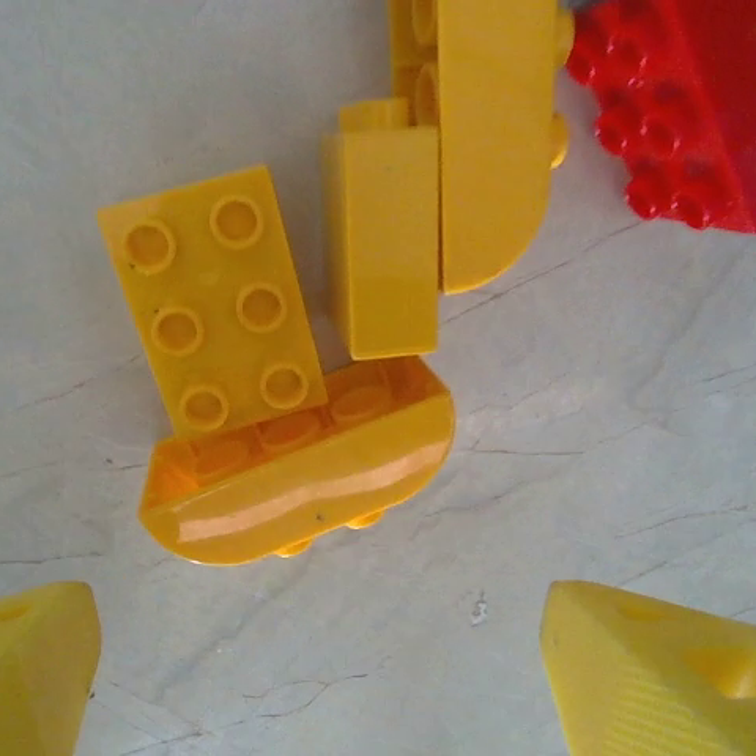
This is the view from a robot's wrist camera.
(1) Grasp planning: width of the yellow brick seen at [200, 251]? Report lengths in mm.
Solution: About 31 mm.
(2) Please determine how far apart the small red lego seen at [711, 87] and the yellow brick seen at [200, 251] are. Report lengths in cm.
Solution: My estimate is 9.1 cm.
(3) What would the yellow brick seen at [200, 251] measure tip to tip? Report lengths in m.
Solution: It's 0.046 m long.
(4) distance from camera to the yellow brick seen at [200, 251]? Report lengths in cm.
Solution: Looks like 11.1 cm.
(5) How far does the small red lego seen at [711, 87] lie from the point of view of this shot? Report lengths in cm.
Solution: It's about 10.2 cm away.
